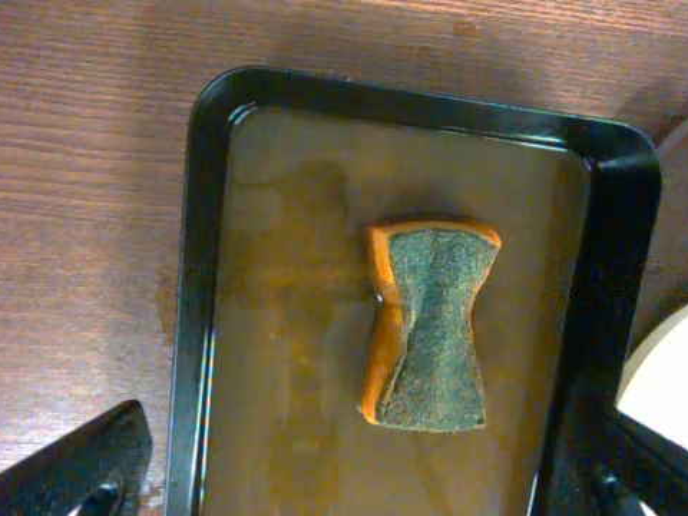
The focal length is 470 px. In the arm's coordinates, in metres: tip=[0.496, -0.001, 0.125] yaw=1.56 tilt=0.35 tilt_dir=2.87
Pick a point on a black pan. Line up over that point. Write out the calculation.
Black pan: pixel (207, 287)
Spot straight below the gripper: (337, 297)
Offset right in the picture ≈ -0.059 m
Offset up in the picture ≈ 0.006 m
Picture right, in the arm's axes = (cos(yaw), sin(yaw)) = (cos(1.56), sin(1.56)) = (0.011, 1.000)
Picture up, in the arm's axes = (-sin(yaw), cos(yaw)) = (-1.000, 0.011)
Move = offset right · picture right + offset up · picture up = -0.059 · (0.011, 1.000) + 0.006 · (-1.000, 0.011) = (-0.007, -0.059) m
New position = tip + move = (0.496, -0.001) + (-0.007, -0.059) = (0.489, -0.060) m
Length of the move = √((-0.007)² + (-0.059)²) = 0.059 m
Lined up before moving (within 0.02 m)? 0.059 ≥ 0.02, so no
